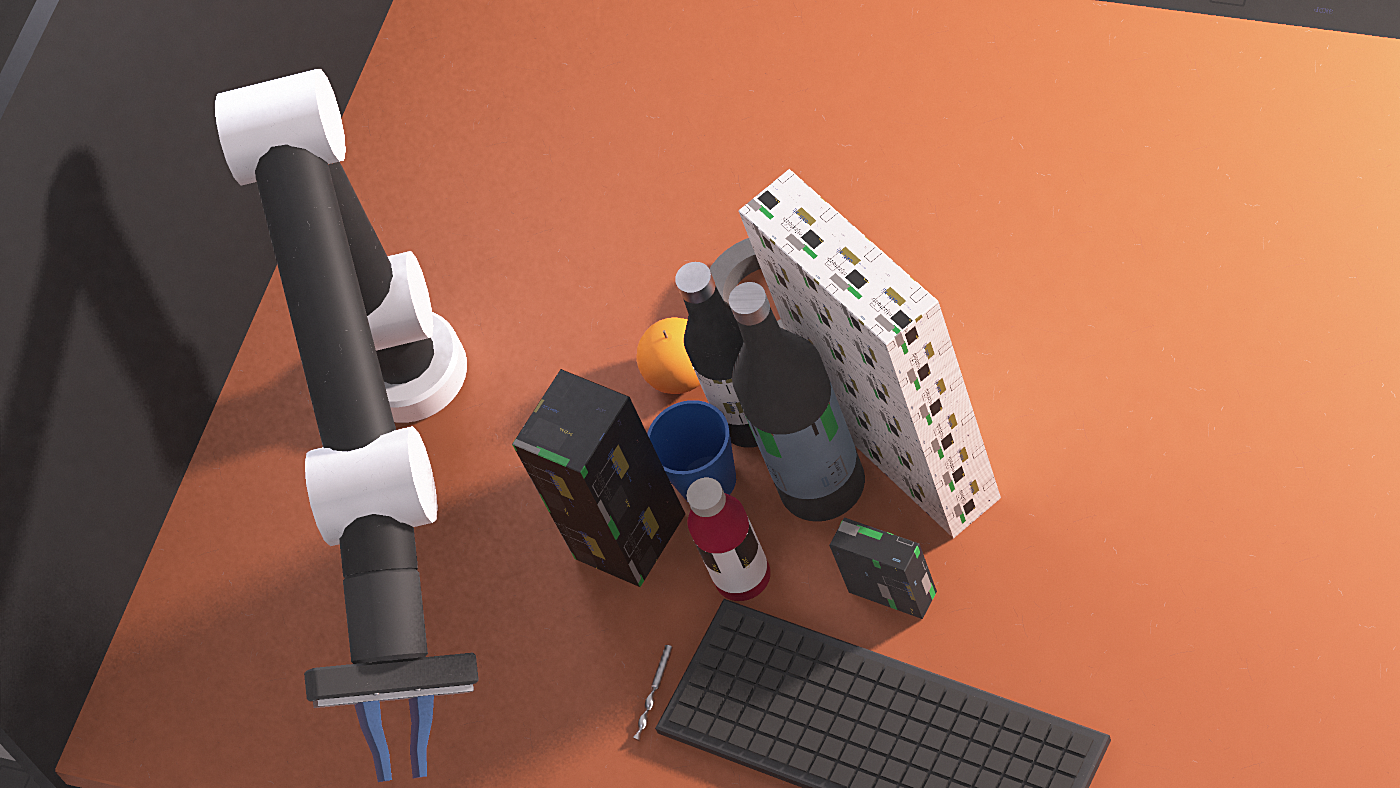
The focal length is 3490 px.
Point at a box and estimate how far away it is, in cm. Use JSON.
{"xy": [875, 350], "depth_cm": 273.3}
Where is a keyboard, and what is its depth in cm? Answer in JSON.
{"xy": [861, 716], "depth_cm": 287.1}
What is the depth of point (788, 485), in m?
2.95
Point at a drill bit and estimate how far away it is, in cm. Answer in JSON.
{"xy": [653, 689], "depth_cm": 294.1}
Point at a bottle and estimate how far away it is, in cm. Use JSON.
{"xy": [726, 541], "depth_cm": 288.7}
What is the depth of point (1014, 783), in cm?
280.9
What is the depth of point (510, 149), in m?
3.28
